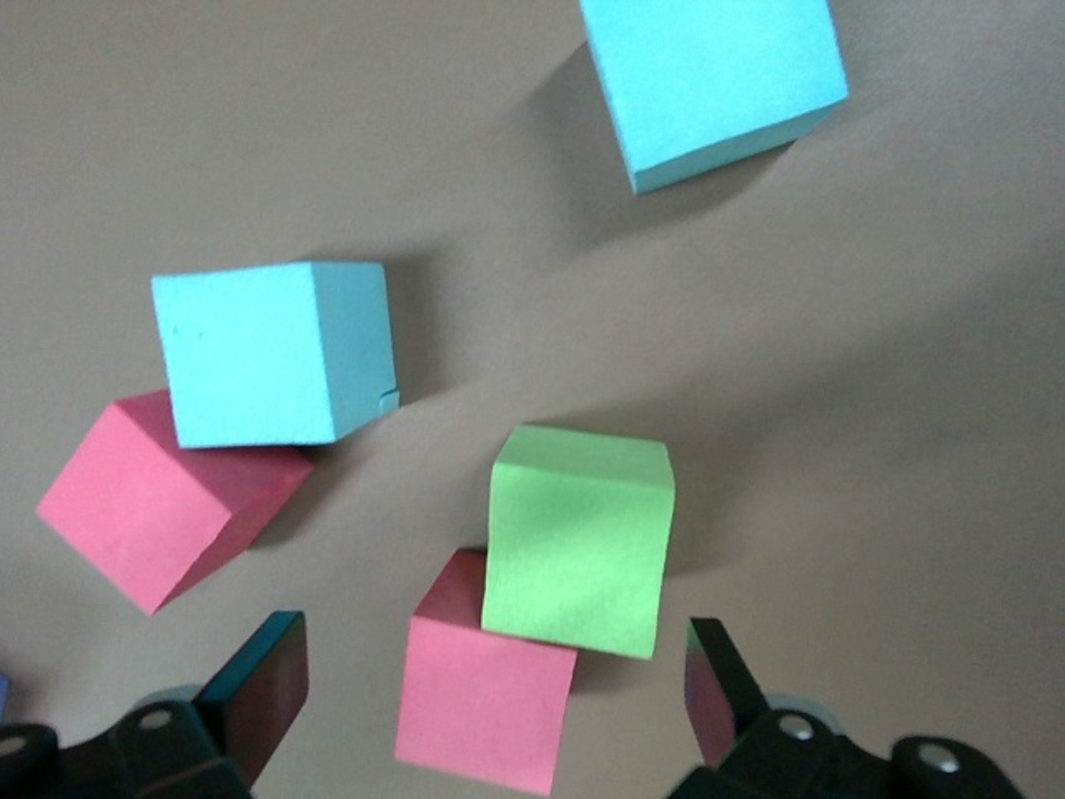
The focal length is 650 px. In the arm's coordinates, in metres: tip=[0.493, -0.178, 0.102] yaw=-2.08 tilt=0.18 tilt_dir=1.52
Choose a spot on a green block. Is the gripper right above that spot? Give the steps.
Green block: pixel (583, 500)
Going straight down, the gripper lands at: (531, 567)
Offset right in the picture: about 0.018 m
Offset up in the picture: about 0.024 m
Picture right, in the arm's axes = (cos(yaw), sin(yaw)) = (cos(-2.08), sin(-2.08)) = (-0.487, -0.873)
Picture up, in the arm's axes = (-sin(yaw), cos(yaw)) = (0.873, -0.487)
Move = offset right * picture right + offset up * picture up = 0.018 * (-0.487, -0.873) + 0.024 * (0.873, -0.487) = (0.012, -0.027) m
New position = tip + move = (0.493, -0.178) + (0.012, -0.027) = (0.505, -0.205) m
Distance to move = sqrt(0.012^2 + (-0.027)^2) = 0.030 m
Lined up (within 0.02 m)? 0.030 >= 0.02, so no
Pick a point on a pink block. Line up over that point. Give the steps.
Pink block: pixel (486, 694)
Going straight down, the gripper lands at: (531, 567)
Offset right in the picture: about -0.017 m
Offset up in the picture: about -0.050 m
Picture right, in the arm's axes = (cos(yaw), sin(yaw)) = (cos(-2.08), sin(-2.08)) = (-0.487, -0.873)
Picture up, in the arm's axes = (-sin(yaw), cos(yaw)) = (0.873, -0.487)
Move = offset right * picture right + offset up * picture up = -0.017 * (-0.487, -0.873) + (-0.050) * (0.873, -0.487) = (-0.035, 0.039) m
New position = tip + move = (0.493, -0.178) + (-0.035, 0.039) = (0.458, -0.139) m
Distance to move = sqrt((-0.035)^2 + 0.039^2) = 0.052 m
Lined up before the move (within 0.02 m)? 0.052 >= 0.02, so no
